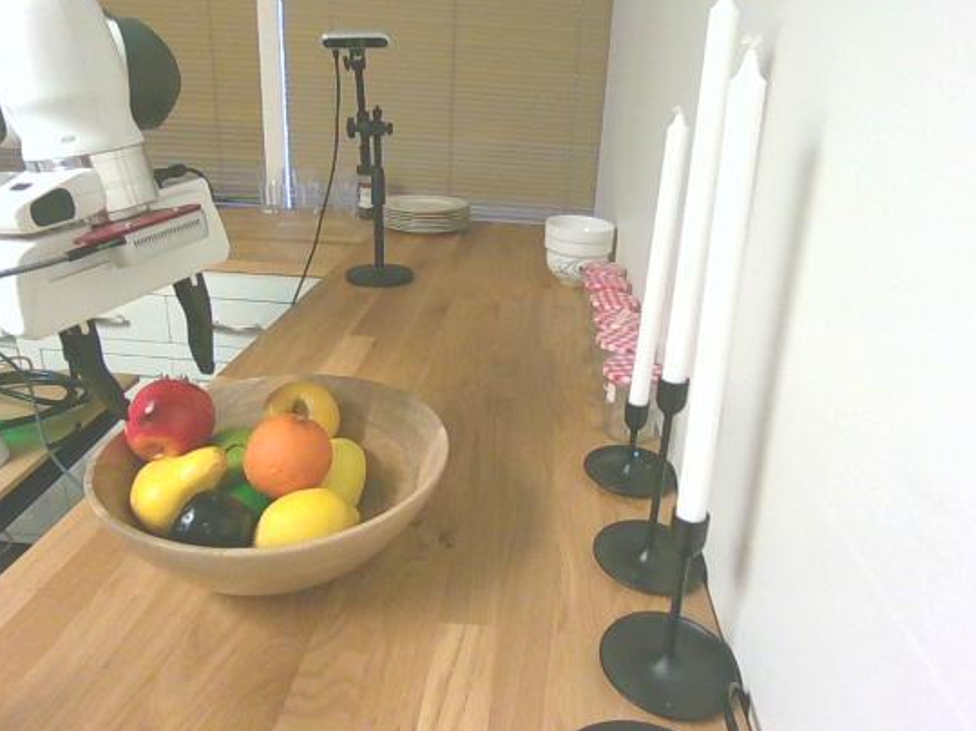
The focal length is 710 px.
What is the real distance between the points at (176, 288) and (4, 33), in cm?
23.6
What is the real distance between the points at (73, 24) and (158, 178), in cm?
14.2
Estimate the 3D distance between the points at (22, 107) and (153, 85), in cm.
13.7
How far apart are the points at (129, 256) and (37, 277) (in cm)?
7.5
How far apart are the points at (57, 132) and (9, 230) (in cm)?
8.0
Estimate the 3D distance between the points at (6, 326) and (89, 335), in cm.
5.8
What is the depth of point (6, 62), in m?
0.502
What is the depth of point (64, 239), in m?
0.532
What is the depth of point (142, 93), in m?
0.631
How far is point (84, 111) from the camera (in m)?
0.525
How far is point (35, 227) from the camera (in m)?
0.509
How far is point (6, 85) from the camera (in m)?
0.511
